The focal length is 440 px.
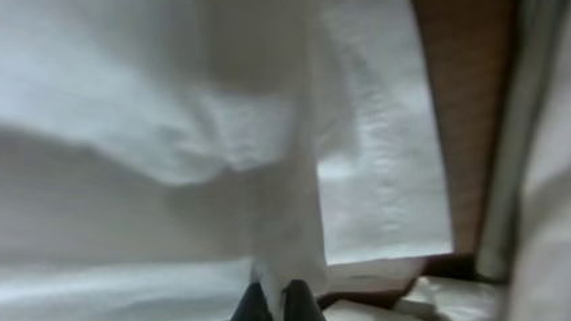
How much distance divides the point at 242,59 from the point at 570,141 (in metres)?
0.082

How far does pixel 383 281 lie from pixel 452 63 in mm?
86

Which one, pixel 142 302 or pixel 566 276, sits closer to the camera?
pixel 566 276

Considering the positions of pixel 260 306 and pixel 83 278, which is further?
pixel 83 278

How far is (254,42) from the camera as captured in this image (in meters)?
0.110

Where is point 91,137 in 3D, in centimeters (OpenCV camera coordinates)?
(-6.1, -0.7, 13.4)

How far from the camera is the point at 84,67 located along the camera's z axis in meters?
0.121

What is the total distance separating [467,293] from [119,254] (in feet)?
0.409

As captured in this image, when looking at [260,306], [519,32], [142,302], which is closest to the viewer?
[260,306]

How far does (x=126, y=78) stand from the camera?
4.78 inches

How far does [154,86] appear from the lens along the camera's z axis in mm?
122

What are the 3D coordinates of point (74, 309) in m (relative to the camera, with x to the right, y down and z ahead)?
(-0.080, 0.057, 0.163)

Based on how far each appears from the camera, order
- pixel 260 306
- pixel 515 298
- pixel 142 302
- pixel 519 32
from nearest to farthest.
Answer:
pixel 260 306, pixel 519 32, pixel 515 298, pixel 142 302

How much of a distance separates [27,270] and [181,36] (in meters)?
0.114

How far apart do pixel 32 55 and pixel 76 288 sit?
0.292 feet

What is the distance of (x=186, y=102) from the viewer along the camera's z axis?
0.123 meters

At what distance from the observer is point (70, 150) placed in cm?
13.8

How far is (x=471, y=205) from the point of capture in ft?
0.451

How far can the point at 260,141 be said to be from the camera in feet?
0.414

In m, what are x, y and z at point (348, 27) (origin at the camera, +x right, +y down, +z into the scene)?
(0.015, -0.033, 0.107)

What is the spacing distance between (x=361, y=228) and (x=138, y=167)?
0.074 m

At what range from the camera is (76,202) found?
0.481ft

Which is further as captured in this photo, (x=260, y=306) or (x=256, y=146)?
(x=256, y=146)
